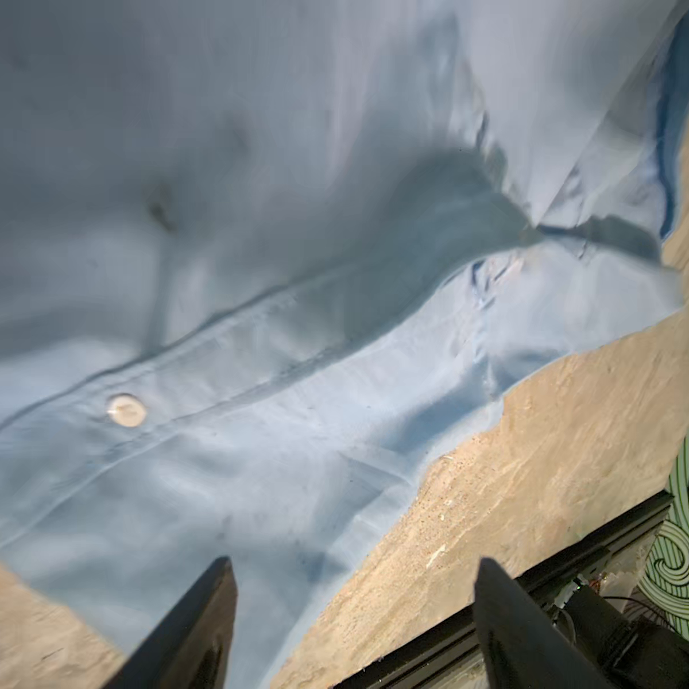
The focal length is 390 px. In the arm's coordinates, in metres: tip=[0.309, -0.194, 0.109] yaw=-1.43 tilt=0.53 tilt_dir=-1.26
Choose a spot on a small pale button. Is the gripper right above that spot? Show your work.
Small pale button: pixel (126, 410)
Where the gripper would land: (257, 426)
Error right in the picture ≈ -0.042 m
Error up in the picture ≈ 0.016 m
Picture right, in the arm's axes = (cos(yaw), sin(yaw)) = (cos(-1.43), sin(-1.43)) = (0.140, -0.990)
Picture up, in the arm's axes = (-sin(yaw), cos(yaw)) = (0.990, 0.140)
Move = error right · picture right + error up · picture up = -0.042 · (0.140, -0.990) + 0.016 · (0.990, 0.140) = (0.010, 0.044) m
New position = tip + move = (0.309, -0.194) + (0.010, 0.044) = (0.319, -0.150) m
Distance to move = √(0.010² + 0.044²) = 0.045 m
Lined up (within 0.02 m)? 0.045 ≥ 0.02, so no
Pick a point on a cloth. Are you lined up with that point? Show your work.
Cloth: pixel (214, 209)
Where the gripper would land: (257, 426)
Error right in the picture ≈ -0.005 m
Error up in the picture ≈ 0.076 m
Picture right, in the arm's axes = (cos(yaw), sin(yaw)) = (cos(-1.43), sin(-1.43)) = (0.140, -0.990)
Picture up, in the arm's axes = (-sin(yaw), cos(yaw)) = (0.990, 0.140)
Move = error right · picture right + error up · picture up = -0.005 · (0.140, -0.990) + 0.076 · (0.990, 0.140) = (0.075, 0.016) m
New position = tip + move = (0.309, -0.194) + (0.075, 0.016) = (0.384, -0.178) m
Distance to move = √(0.075² + 0.016²) = 0.077 m
Lined up (within 0.02 m)? 0.077 ≥ 0.02, so no
